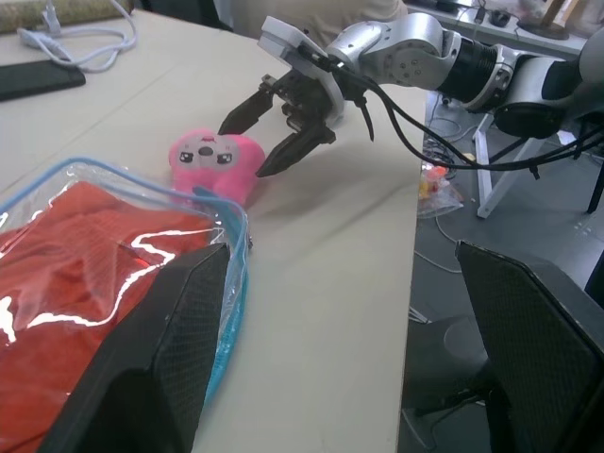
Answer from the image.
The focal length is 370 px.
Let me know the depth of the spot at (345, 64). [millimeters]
Maybe 352 mm.
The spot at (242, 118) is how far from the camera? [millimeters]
Close to 396 mm.
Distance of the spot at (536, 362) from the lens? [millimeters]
Depth: 68 mm.
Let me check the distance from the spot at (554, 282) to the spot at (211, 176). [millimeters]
I get 322 mm.
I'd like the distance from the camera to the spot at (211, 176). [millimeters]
I'd estimate 356 mm.
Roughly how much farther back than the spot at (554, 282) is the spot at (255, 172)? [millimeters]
By about 305 mm.
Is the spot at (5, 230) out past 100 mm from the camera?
yep
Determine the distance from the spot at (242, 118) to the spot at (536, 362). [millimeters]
They're about 373 mm apart.
